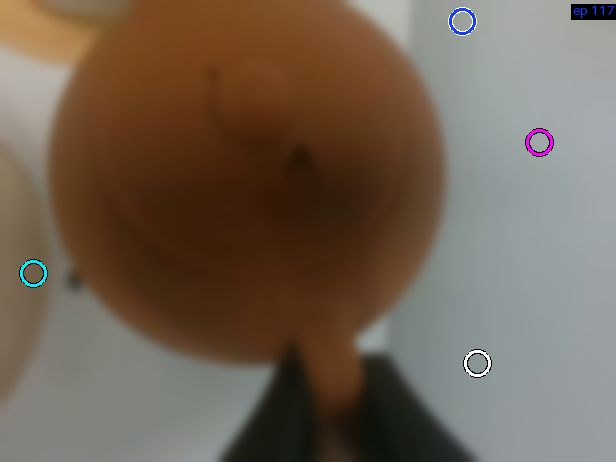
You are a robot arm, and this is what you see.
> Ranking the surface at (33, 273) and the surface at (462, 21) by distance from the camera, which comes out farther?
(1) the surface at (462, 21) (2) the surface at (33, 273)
1
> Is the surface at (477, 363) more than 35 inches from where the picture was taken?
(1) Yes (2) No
2
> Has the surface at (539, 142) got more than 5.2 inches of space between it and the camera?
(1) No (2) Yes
2
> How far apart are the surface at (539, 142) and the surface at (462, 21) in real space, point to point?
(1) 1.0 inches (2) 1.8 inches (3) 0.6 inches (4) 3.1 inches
4
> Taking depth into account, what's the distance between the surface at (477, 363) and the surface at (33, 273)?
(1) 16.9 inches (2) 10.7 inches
2
